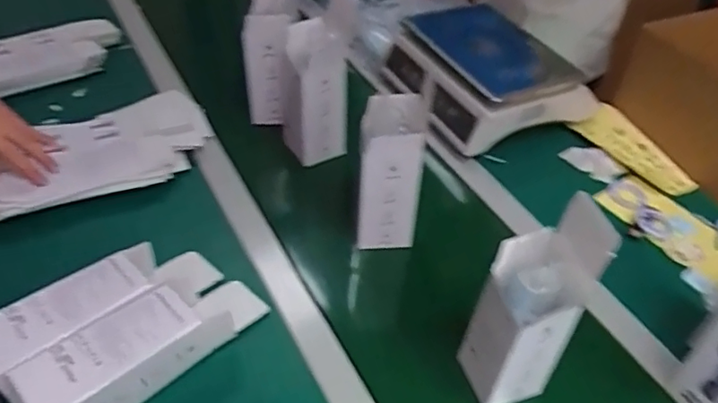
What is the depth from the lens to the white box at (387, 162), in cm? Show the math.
Opposite edges: (394, 94), (388, 248)
True size across the line of sight: about 19.6 cm
Size in pixels = sqrt((394 - 388)^2 + (248 - 94)^2) = 154 px
Focal length: about 570 px
Depth = focal length * true size / size in pixels = 570 * 19.6 / 154 = 72.5 cm
